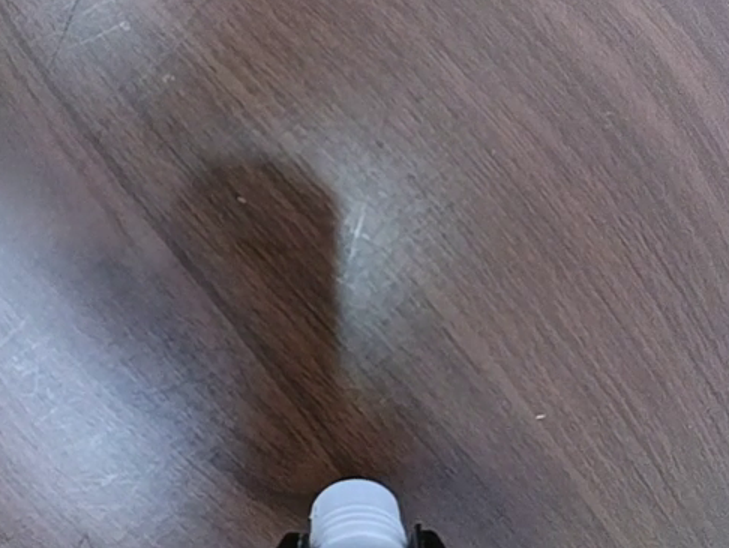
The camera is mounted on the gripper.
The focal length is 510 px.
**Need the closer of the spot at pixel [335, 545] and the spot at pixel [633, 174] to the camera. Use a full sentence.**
Of the spot at pixel [335, 545] and the spot at pixel [633, 174], the one in front from the camera's view is the spot at pixel [335, 545].

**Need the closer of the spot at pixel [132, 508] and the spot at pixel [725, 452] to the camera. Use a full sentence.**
Of the spot at pixel [132, 508] and the spot at pixel [725, 452], the one in front from the camera's view is the spot at pixel [132, 508].

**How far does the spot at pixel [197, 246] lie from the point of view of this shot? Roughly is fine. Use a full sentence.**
The range from the camera to the spot at pixel [197, 246] is 4 in.

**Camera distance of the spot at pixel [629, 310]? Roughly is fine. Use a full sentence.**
The range from the camera to the spot at pixel [629, 310] is 5 in.

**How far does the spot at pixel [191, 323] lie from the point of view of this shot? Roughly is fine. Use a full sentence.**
Judging by eye, the spot at pixel [191, 323] is 4 in from the camera.

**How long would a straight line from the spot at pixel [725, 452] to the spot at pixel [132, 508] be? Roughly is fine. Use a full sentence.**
A straight line from the spot at pixel [725, 452] to the spot at pixel [132, 508] would be 7 in long.

